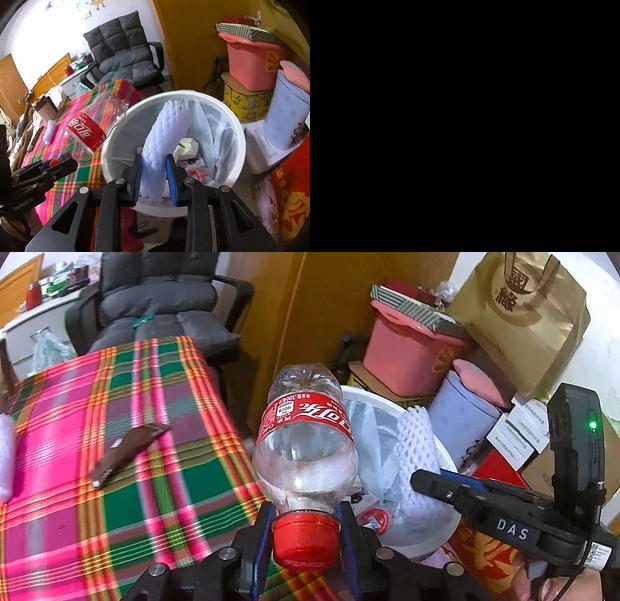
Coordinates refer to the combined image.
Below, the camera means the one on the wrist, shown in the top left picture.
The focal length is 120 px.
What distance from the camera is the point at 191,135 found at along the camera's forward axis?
287 millimetres

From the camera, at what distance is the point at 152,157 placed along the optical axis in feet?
0.36

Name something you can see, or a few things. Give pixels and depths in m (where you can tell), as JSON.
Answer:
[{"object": "white foam net sleeve", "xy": [164, 134]}, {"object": "mug", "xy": [45, 110]}, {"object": "bottle", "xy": [91, 129], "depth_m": 0.140}, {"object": "open bin", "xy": [238, 124], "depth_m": 0.154}]

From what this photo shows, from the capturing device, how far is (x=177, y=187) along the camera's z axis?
72 millimetres

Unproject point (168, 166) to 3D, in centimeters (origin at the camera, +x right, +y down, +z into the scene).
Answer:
(1.5, 3.3, 10.0)

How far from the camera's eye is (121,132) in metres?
0.24

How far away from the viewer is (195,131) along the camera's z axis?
278 millimetres

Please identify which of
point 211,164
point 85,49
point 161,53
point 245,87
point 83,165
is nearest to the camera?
point 83,165

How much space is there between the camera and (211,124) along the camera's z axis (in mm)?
236

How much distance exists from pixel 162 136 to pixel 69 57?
61.12 inches

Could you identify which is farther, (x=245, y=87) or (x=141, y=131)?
(x=245, y=87)

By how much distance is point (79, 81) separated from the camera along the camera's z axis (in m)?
0.84

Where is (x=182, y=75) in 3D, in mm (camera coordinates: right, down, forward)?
(146, -249, 507)

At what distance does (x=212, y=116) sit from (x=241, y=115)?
0.33 metres

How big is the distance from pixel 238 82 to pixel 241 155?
1.371 feet

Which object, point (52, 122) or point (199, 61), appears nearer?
point (52, 122)

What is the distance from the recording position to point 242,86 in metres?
0.36

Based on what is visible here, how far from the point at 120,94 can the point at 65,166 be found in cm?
29.7
